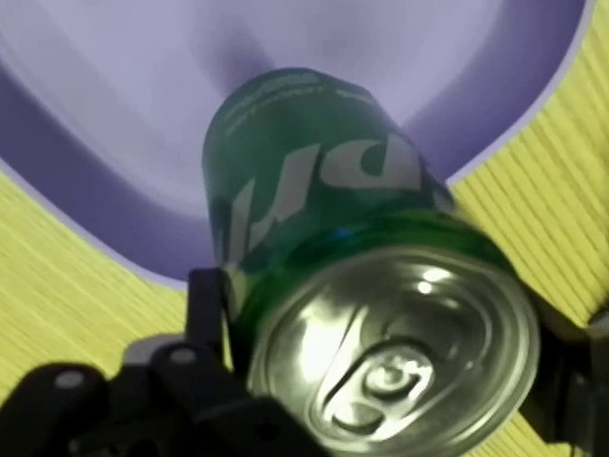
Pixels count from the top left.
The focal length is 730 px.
the surface at (84, 96) z-depth ... 24.2 cm
range to the surface at (12, 252) ... 27.1 cm
closest between the surface at (598, 230) and the surface at (448, 91) ... the surface at (448, 91)
line length the surface at (512, 346) to the surface at (537, 349) ... 0.4 cm
sensor-to-surface at (588, 157) distance ... 30.1 cm
the surface at (512, 346) z-depth ... 14.2 cm
